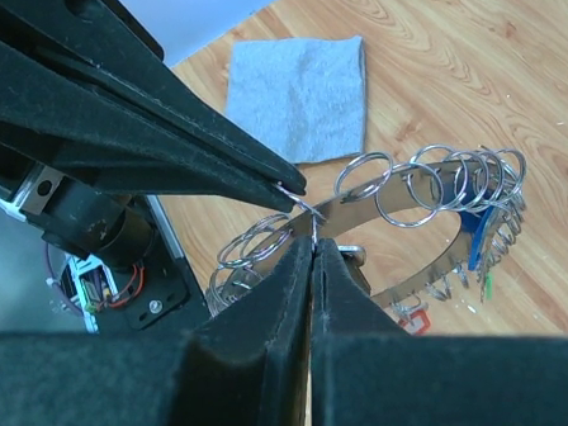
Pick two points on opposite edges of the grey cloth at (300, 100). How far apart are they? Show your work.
Actual span ≈ 17.6 cm
Endpoints: (227, 102), (364, 99)
Apparent span = √((364 − 227)² + (102 − 99)²) = 137 px
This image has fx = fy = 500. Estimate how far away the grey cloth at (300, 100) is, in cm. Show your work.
Distance = focal length × actual span ÷ apparent span = 500 × 17.6 ÷ 137 = 64.2 cm
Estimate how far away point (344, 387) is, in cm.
3.1
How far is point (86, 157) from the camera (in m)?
0.16
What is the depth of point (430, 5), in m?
0.65
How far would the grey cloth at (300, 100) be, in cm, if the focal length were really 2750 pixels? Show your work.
Distance = focal length × actual span ÷ apparent span = 2750 × 17.6 ÷ 137 = 353.3 cm
